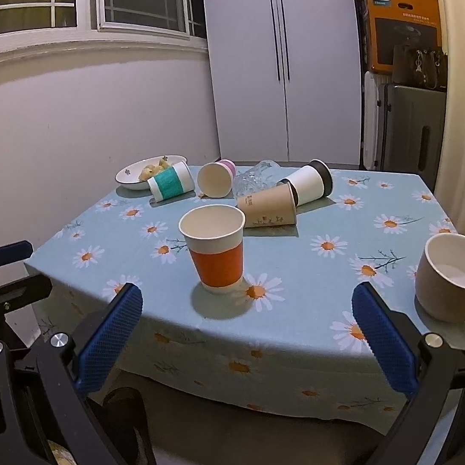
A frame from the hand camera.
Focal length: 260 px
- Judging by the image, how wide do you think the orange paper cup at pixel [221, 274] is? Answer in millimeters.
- 58 millimeters
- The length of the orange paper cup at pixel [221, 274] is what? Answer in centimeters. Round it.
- 11 centimeters
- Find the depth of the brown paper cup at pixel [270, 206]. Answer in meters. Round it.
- 0.40 meters
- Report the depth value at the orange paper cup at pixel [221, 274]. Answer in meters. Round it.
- 0.29 meters
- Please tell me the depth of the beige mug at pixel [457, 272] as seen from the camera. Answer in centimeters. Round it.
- 24 centimeters
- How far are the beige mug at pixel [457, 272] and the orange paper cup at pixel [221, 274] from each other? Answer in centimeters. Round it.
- 30 centimeters
